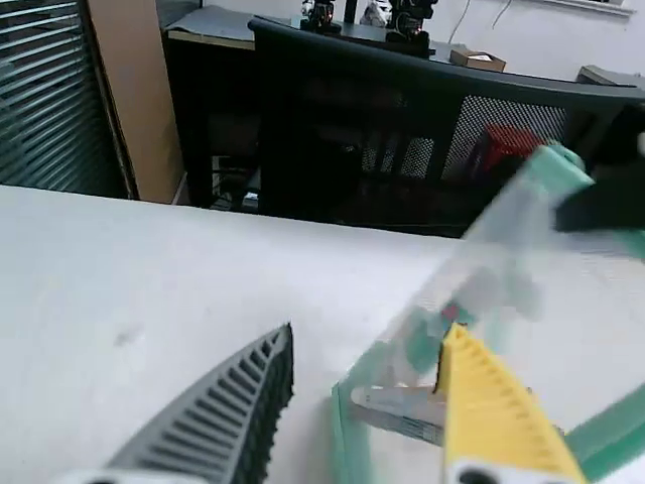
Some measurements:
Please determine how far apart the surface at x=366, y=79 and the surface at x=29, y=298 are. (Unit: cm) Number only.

39.9

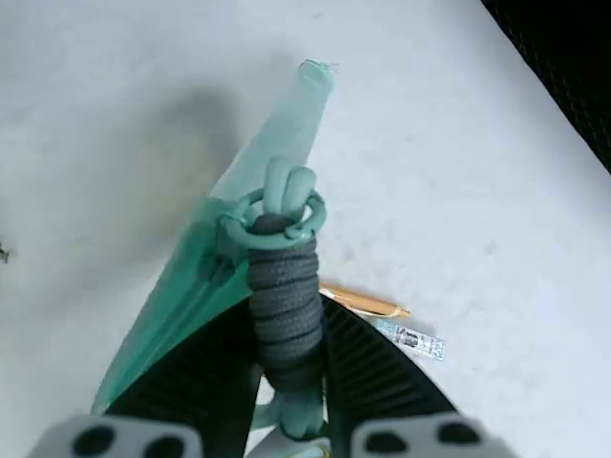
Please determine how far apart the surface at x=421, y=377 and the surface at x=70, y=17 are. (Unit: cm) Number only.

38.0

